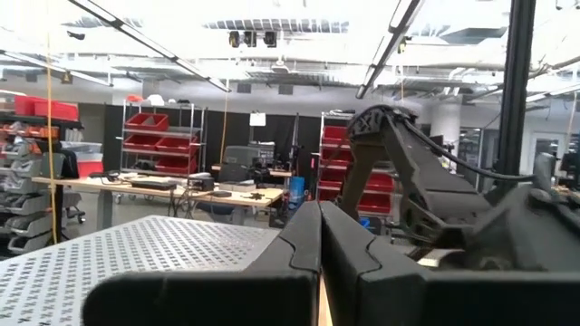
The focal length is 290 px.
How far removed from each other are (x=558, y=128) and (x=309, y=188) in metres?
4.00

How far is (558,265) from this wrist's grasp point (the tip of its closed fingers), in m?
0.16

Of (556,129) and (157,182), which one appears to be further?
(556,129)

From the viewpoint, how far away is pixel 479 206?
11.12 inches

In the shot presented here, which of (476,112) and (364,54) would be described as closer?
(364,54)

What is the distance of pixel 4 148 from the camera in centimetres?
225.0

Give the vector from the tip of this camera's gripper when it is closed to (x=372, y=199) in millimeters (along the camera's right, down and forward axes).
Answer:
(1164, 484, 4221)

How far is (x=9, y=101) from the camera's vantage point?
7.565 ft

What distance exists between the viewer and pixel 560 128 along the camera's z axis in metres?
4.51

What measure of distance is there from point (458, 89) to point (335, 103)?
1.95 m

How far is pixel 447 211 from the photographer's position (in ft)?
0.90

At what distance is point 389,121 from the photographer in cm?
40.9

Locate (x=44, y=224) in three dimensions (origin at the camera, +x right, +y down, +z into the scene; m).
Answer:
(-2.064, 0.488, 2.417)

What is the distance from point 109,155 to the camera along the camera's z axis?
184.45 inches

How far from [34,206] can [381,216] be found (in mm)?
3821

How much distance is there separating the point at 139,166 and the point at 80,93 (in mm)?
1653

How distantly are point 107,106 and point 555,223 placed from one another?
18.701ft

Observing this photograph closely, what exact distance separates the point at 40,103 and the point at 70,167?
609mm

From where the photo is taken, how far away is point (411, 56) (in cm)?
402.9

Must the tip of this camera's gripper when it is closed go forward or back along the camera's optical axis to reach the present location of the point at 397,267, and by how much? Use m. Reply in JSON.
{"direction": "back", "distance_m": 0.049}

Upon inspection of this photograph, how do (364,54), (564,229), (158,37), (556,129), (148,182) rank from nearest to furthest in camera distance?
1. (564,229)
2. (148,182)
3. (158,37)
4. (364,54)
5. (556,129)

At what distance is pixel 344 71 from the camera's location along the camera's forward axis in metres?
4.65

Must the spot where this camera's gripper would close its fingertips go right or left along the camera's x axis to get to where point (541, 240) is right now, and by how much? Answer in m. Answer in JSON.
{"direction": "right", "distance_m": 0.144}

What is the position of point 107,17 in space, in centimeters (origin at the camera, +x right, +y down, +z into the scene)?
(-192.3, -153.9, 301.4)

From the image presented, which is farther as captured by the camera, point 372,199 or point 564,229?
point 372,199

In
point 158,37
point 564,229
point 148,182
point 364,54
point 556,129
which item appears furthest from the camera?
point 556,129

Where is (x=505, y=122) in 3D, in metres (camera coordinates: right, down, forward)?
(0.465, -0.094, 0.634)
